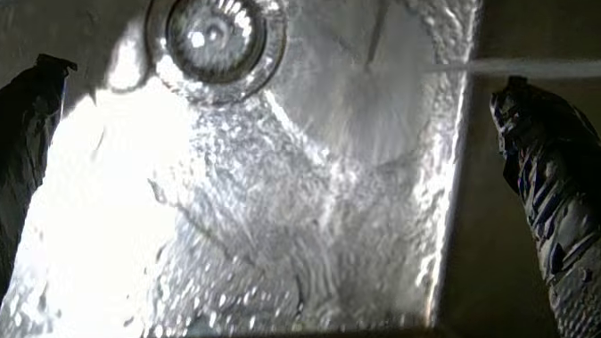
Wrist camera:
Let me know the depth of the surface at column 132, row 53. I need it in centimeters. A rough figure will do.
44 cm
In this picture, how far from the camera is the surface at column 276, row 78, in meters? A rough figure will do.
0.49 m
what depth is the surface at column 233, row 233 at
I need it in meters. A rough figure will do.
0.51 m
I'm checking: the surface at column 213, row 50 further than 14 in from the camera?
Yes
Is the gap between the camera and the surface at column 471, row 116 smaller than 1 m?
Yes
